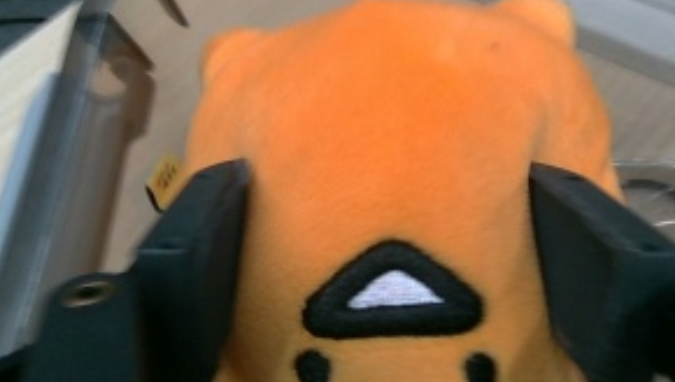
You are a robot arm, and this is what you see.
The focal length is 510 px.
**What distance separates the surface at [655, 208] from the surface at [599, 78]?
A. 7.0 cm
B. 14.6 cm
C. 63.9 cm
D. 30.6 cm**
A.

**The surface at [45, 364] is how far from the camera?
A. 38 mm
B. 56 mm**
B.

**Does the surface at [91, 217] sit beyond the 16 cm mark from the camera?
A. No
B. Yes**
A.

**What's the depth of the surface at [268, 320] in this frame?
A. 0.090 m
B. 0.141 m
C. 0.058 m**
A.

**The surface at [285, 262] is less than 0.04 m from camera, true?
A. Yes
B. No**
B.

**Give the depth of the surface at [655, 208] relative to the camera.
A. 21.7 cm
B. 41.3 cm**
A.

